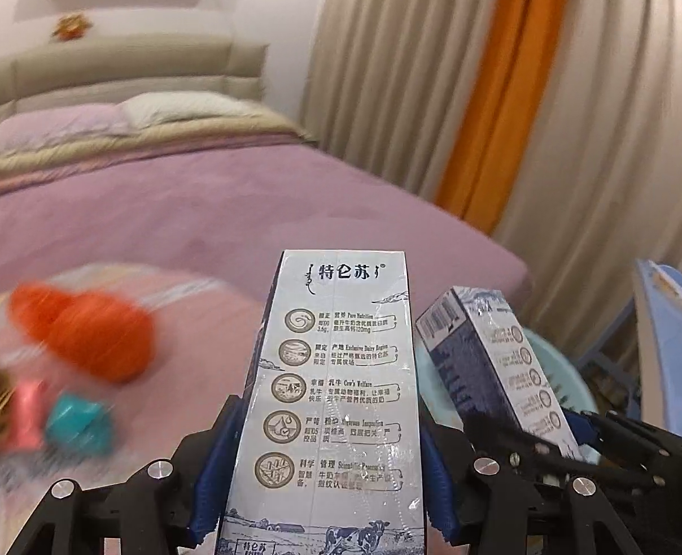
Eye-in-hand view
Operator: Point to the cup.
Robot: I don't see the cup anywhere in the frame.
Operator: Work out how far the bed seen at (213, 207) is from the camera's viewpoint. In cm, please. Answer in a sentence.
Robot: It's roughly 95.2 centimetres from the lens.
Operator: Locate a teal wrapper with one point.
Robot: (77, 421)
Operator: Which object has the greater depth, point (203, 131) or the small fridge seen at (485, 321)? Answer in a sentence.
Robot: This image doesn't seem to have a small fridge in it.
Operator: Is point (572, 341) in front of the orange wad, as seen from the camera?
Robot: No.
